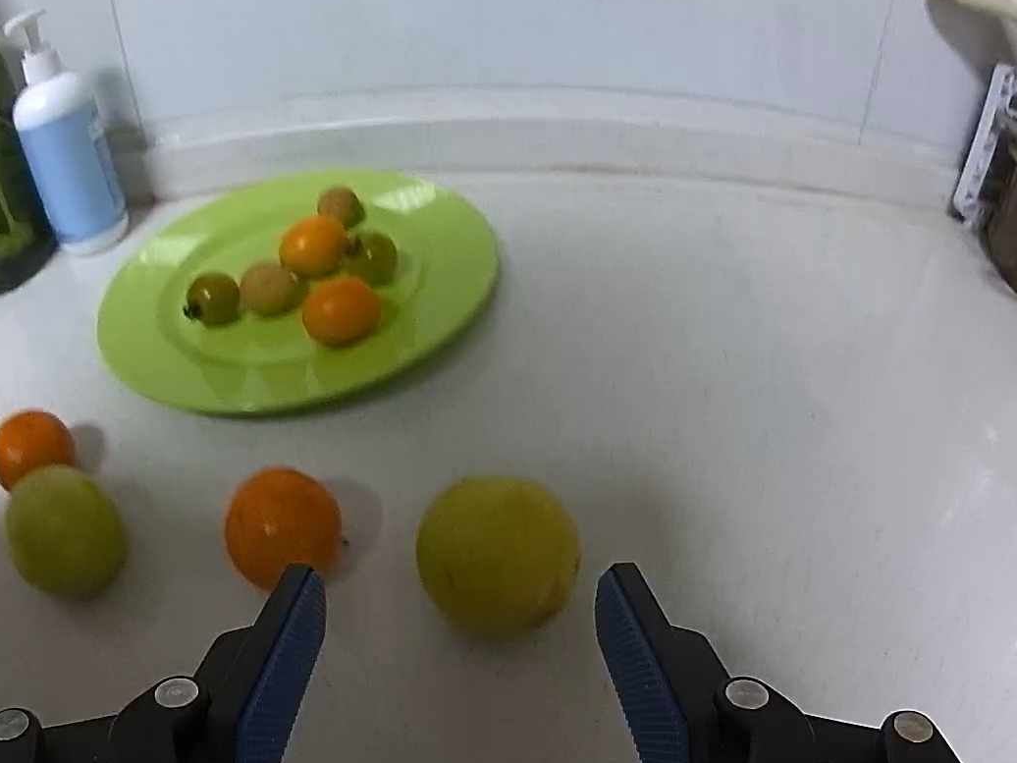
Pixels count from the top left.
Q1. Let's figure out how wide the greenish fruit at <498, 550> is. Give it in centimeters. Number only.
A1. 4.7

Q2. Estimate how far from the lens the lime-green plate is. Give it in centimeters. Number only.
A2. 27.2

